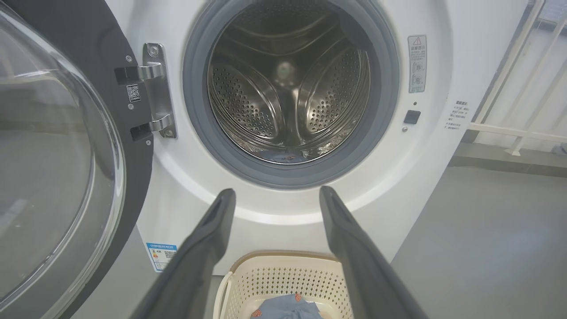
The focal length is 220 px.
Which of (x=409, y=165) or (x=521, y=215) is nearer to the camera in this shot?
(x=409, y=165)

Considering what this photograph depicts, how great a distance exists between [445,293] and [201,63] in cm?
77.7

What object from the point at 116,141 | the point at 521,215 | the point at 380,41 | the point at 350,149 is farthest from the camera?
the point at 521,215

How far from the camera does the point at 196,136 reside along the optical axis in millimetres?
362

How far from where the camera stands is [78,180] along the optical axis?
0.772 ft

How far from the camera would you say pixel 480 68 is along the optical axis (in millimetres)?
297

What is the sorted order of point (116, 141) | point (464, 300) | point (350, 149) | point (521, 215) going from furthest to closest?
1. point (521, 215)
2. point (464, 300)
3. point (350, 149)
4. point (116, 141)

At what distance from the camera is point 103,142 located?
19.4cm

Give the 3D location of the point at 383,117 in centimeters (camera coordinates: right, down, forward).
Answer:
(16.4, -5.9, 34.9)

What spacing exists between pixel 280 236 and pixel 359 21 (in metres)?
0.403

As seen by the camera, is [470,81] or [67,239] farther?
[470,81]

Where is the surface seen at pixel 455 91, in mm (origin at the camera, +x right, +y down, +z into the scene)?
(258, -94, 313)

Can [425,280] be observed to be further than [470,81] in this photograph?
Yes

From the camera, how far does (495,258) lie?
2.143 feet

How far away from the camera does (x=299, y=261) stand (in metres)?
0.474

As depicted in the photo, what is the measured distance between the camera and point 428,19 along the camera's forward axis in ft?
0.913

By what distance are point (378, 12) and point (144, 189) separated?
41.4 cm

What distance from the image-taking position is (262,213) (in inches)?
17.29

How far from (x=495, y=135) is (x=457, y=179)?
1.445 ft

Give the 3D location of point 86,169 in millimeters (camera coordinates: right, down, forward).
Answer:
(-215, 17, 229)

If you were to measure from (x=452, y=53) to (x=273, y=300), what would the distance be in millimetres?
578

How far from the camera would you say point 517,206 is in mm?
893

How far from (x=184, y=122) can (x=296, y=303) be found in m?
0.458
